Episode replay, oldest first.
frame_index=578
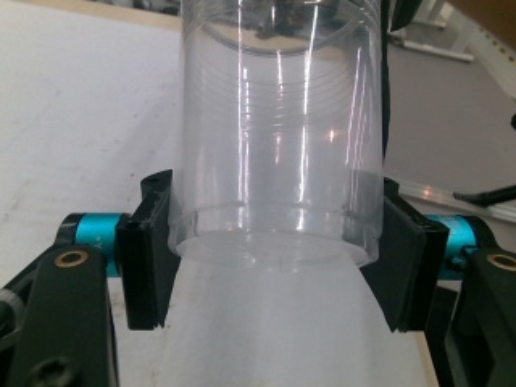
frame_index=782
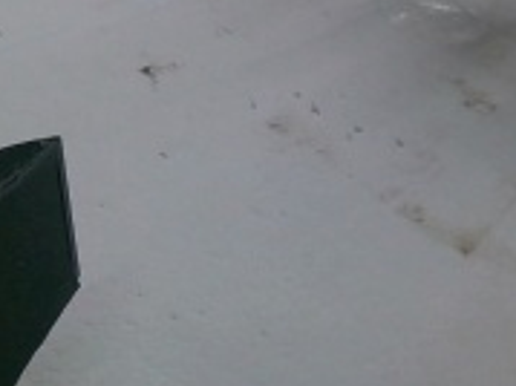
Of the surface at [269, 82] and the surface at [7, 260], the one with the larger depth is the surface at [269, 82].
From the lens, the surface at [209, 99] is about 8.1 inches away.
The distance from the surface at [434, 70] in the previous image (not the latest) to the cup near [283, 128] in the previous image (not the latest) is 103.7 inches.
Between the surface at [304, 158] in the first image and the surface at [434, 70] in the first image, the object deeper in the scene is the surface at [434, 70] in the first image.
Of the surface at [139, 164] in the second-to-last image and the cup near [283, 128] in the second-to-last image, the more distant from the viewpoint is the surface at [139, 164] in the second-to-last image.
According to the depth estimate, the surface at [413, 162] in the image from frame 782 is 7.6 inches from the camera.
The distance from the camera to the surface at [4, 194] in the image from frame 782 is 3.1 inches.
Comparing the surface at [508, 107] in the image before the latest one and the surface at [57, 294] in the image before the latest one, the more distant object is the surface at [508, 107] in the image before the latest one.
